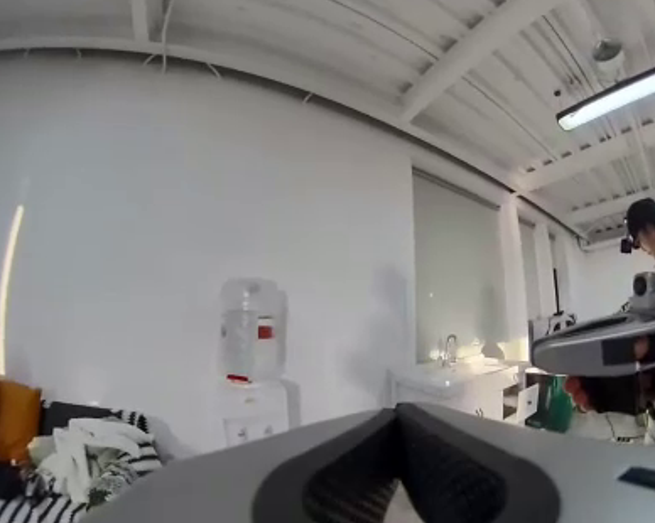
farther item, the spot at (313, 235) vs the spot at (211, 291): spot at (313, 235)
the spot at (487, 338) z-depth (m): 2.24
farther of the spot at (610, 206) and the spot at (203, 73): spot at (610, 206)
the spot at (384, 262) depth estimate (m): 1.73
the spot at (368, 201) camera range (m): 1.78
